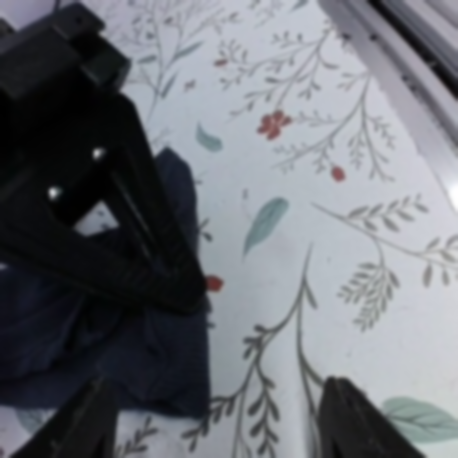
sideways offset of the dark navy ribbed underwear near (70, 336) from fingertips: left: 65 millimeters
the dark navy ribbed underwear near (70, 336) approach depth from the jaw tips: 56 millimeters
